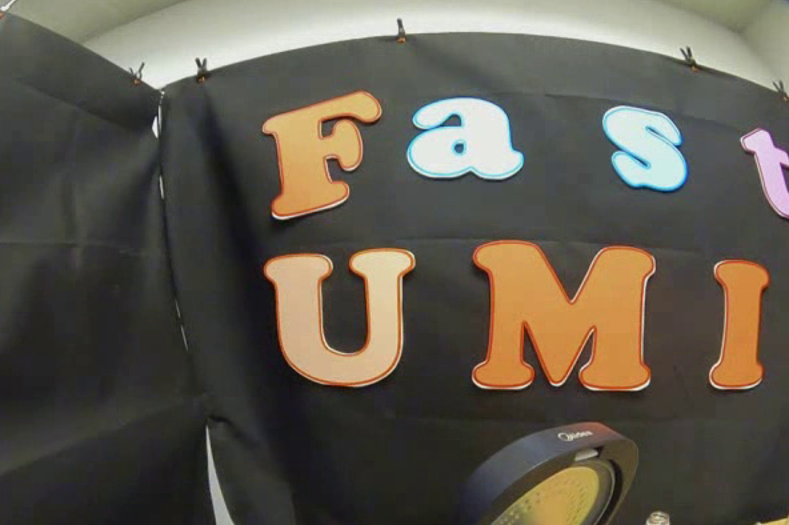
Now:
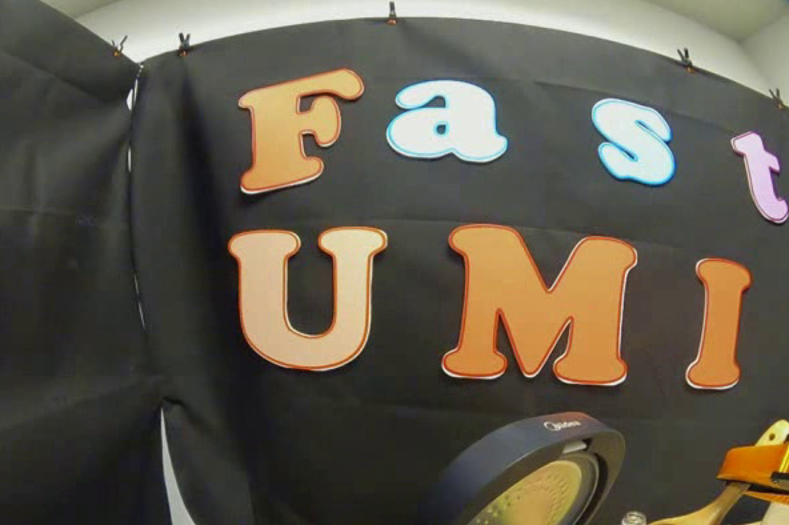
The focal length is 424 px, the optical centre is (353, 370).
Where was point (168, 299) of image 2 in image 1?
[209, 321]
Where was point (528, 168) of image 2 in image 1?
[545, 182]
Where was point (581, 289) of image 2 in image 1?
[603, 299]
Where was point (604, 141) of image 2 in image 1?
[616, 150]
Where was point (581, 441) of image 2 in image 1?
[593, 449]
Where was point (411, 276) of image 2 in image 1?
[439, 294]
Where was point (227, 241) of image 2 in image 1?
[262, 266]
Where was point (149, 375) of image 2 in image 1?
[194, 395]
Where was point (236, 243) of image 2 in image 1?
[271, 267]
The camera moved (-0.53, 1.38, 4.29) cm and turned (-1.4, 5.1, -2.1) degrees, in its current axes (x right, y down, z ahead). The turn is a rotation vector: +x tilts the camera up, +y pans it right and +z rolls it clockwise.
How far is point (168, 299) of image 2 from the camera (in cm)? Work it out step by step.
Same point in image 1: (209, 321)
Lens distortion: too large to triangulate
Depth ~ 87.7 cm
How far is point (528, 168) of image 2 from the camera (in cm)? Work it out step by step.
Same point in image 1: (545, 182)
Lens distortion: too large to triangulate
Depth ~ 66.3 cm
